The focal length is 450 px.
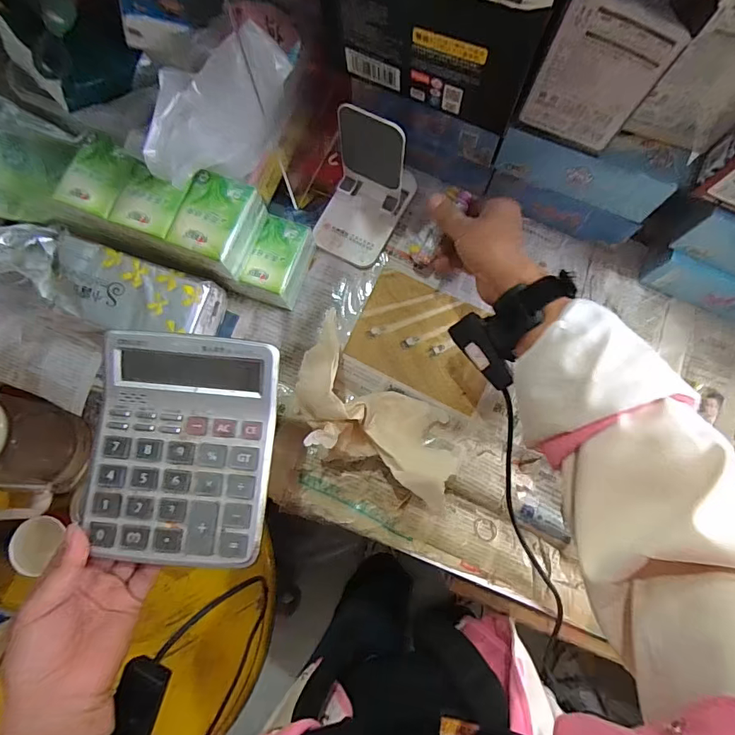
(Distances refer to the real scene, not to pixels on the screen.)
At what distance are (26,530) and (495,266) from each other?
2.391 ft

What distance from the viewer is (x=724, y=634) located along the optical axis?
20.3cm

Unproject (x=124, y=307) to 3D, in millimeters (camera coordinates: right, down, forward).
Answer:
(-227, -56, 420)

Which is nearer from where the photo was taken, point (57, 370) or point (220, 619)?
point (57, 370)

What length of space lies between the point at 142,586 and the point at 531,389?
32.8cm

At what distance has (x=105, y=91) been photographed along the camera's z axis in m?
0.377

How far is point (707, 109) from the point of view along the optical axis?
0.338m

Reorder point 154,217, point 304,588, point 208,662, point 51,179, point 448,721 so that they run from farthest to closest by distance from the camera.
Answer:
point 304,588 > point 208,662 > point 51,179 > point 154,217 > point 448,721

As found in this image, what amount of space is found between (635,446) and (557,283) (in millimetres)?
125

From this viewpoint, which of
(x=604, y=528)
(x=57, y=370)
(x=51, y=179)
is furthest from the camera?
(x=57, y=370)

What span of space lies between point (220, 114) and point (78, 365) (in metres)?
0.300

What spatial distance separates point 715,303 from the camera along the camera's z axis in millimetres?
438

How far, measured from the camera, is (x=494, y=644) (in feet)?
1.553

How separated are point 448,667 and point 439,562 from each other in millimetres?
87

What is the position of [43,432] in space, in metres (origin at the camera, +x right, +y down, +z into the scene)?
(-0.502, 0.101, 0.697)

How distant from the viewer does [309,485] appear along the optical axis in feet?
1.503

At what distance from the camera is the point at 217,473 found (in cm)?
33.9

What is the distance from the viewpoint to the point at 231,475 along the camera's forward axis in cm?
34.0

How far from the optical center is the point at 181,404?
35.1cm

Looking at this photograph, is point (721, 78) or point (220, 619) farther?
point (220, 619)

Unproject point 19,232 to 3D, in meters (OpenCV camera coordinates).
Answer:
(-0.335, -0.130, 0.433)

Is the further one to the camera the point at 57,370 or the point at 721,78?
the point at 57,370

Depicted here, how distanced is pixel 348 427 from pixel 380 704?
0.220 m
